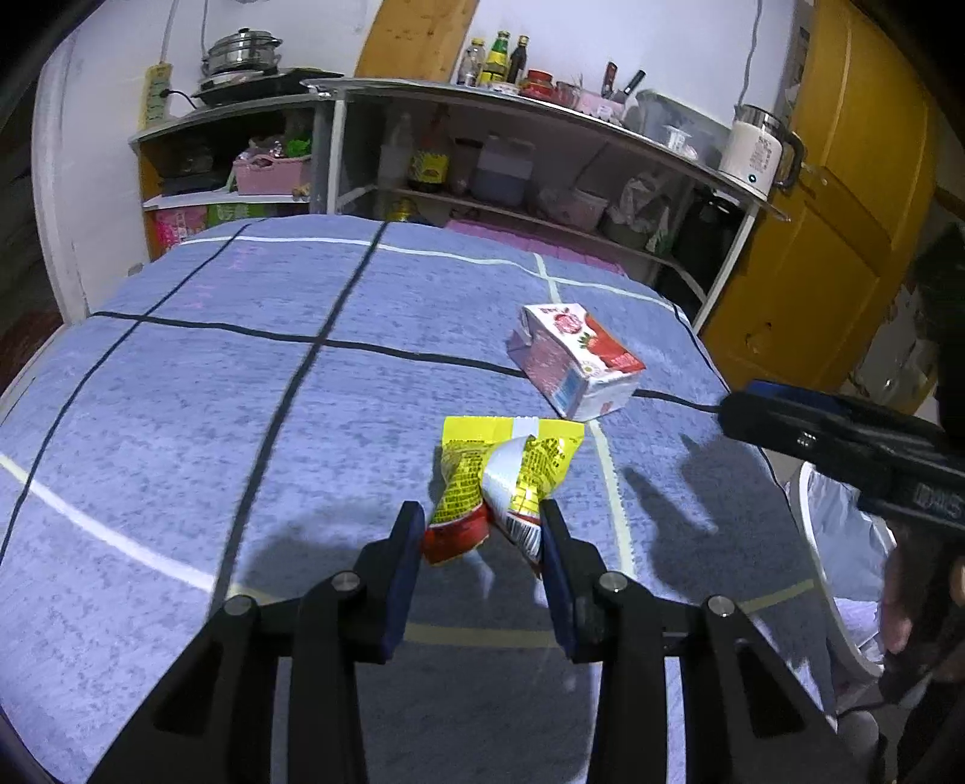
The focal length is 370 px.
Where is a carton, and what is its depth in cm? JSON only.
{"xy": [573, 361], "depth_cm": 19.7}
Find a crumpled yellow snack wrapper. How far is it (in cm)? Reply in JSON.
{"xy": [500, 476], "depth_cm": 10.8}
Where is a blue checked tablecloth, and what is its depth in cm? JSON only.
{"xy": [240, 392], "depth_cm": 17.1}
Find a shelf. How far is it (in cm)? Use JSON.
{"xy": [543, 114], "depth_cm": 61.0}
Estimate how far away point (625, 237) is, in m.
0.977
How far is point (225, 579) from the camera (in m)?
0.108
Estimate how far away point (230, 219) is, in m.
0.780
